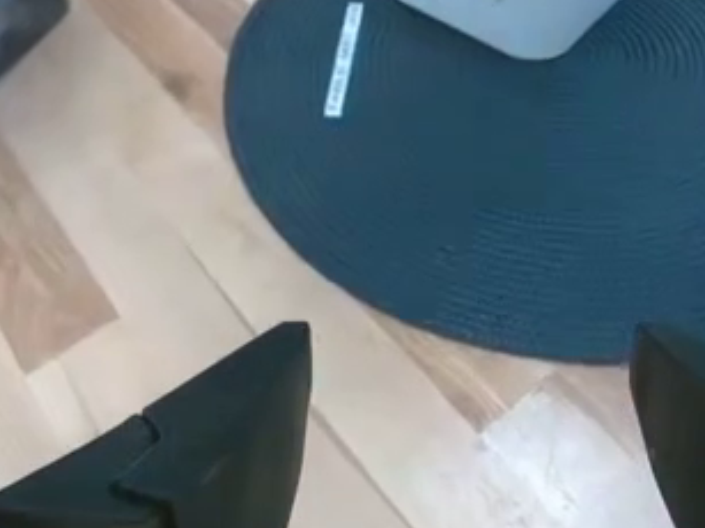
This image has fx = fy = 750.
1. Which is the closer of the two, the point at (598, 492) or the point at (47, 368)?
the point at (598, 492)
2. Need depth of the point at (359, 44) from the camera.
439 mm
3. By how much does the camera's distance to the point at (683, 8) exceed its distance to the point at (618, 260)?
90 mm
